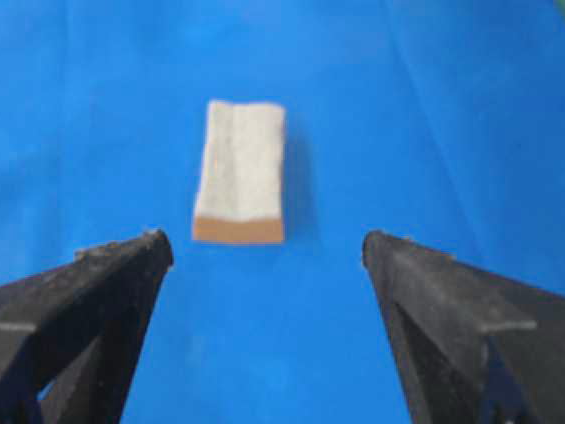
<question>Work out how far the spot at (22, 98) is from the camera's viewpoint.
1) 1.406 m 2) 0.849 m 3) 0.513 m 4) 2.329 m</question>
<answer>3</answer>
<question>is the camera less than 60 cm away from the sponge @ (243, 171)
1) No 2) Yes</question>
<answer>2</answer>
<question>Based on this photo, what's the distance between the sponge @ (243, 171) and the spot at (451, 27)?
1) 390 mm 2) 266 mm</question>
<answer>2</answer>
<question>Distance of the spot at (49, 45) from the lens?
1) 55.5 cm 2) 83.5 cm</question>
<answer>1</answer>
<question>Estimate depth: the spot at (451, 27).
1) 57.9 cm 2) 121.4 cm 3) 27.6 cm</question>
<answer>1</answer>
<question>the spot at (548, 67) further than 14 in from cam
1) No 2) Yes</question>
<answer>2</answer>
